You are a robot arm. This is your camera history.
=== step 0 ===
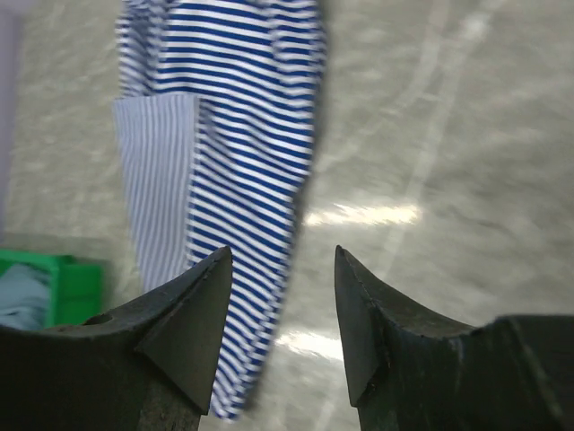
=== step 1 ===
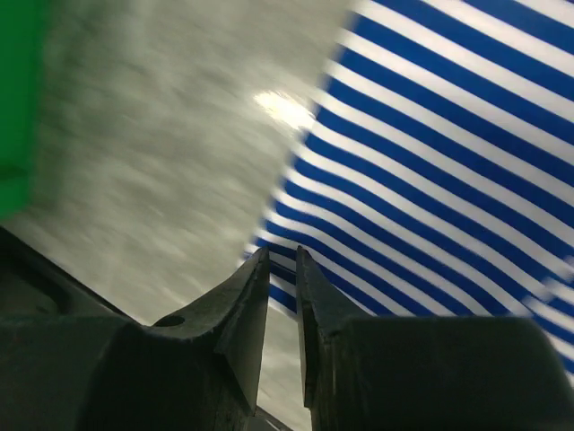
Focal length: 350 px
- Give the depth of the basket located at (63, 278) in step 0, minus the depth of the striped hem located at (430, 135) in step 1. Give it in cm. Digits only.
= 27.3
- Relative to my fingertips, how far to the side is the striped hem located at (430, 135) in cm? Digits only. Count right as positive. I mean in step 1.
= 5.1
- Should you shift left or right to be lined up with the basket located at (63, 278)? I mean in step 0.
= left
